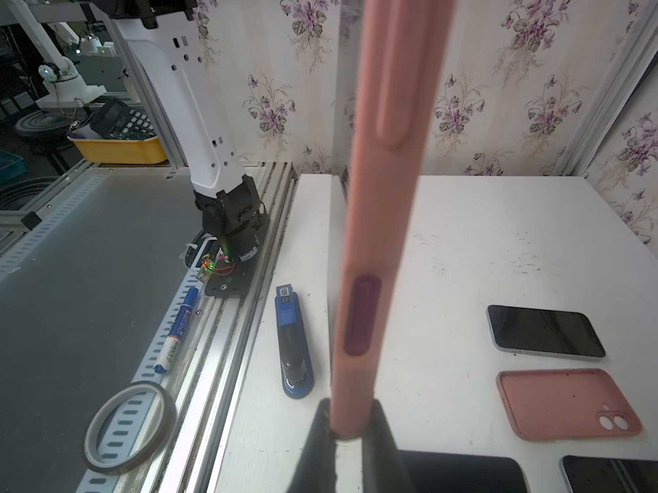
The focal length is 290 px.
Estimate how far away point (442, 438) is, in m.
0.338
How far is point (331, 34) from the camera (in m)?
0.583
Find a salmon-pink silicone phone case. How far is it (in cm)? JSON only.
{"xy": [559, 404], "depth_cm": 35.9}
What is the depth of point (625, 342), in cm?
41.5
